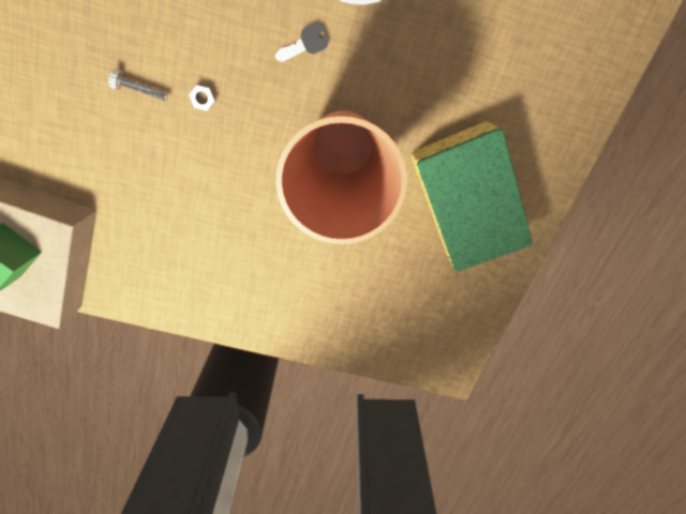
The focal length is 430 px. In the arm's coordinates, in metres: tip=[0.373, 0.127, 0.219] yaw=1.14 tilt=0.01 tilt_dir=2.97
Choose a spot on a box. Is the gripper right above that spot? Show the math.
Box: pixel (59, 257)
Where the gripper would land: (331, 160)
Error right in the picture ≈ -0.220 m
Error up in the picture ≈ -0.076 m
Picture right, in the arm's axes = (cos(yaw), sin(yaw)) = (cos(1.14), sin(1.14)) = (0.418, 0.909)
Picture up, in the arm's axes = (-sin(yaw), cos(yaw)) = (-0.909, 0.418)
Move = error right × picture right + error up × picture up = -0.220 × (0.418, 0.909) + (-0.076) × (-0.909, 0.418) = (-0.023, -0.232) m
New position = tip + move = (0.373, 0.127) + (-0.023, -0.232) = (0.350, -0.105) m
Length of the move = √((-0.023)² + (-0.232)²) = 0.233 m
Lined up (within 0.02 m)? 0.233 ≥ 0.02, so no
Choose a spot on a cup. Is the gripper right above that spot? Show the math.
Cup: pixel (341, 179)
Where the gripper would land: (331, 160)
Error right in the picture ≈ 0.008 m
Error up in the picture ≈ -0.013 m
Picture right, in the arm's axes = (cos(yaw), sin(yaw)) = (cos(1.14), sin(1.14)) = (0.418, 0.909)
Picture up, in the arm's axes = (-sin(yaw), cos(yaw)) = (-0.909, 0.418)
Move = error right × picture right + error up × picture up = 0.008 × (0.418, 0.909) + (-0.013) × (-0.909, 0.418) = (0.015, 0.002) m
New position = tip + move = (0.373, 0.127) + (0.015, 0.002) = (0.388, 0.129) m
Length of the move = √(0.015² + 0.002²) = 0.015 m
Lined up (within 0.02 m)? 0.015 < 0.02, so yes
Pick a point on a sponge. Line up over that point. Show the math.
Sponge: pixel (474, 195)
Where the gripper would land: (331, 160)
Error right in the picture ≈ 0.110 m
Error up in the picture ≈ -0.017 m
Picture right, in the arm's axes = (cos(yaw), sin(yaw)) = (cos(1.14), sin(1.14)) = (0.418, 0.909)
Picture up, in the arm's axes = (-sin(yaw), cos(yaw)) = (-0.909, 0.418)
Move = error right × picture right + error up × picture up = 0.110 × (0.418, 0.909) + (-0.017) × (-0.909, 0.418) = (0.061, 0.093) m
New position = tip + move = (0.373, 0.127) + (0.061, 0.093) = (0.434, 0.220) m
Length of the move = √(0.061² + 0.093²) = 0.111 m
Lined up already (within 0.02 m)? 0.111 ≥ 0.02, so no
